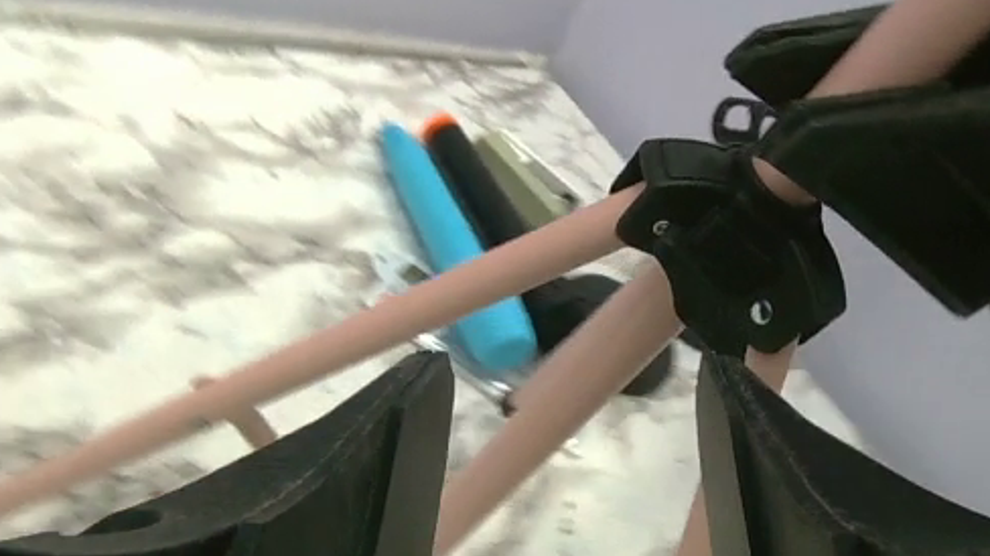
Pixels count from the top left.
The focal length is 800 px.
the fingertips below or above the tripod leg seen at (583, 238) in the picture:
Below
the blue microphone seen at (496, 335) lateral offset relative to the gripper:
Left by 6.3 cm
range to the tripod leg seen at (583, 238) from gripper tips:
5.2 cm
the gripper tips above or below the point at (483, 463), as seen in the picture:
Above
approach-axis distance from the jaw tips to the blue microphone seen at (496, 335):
20.6 cm
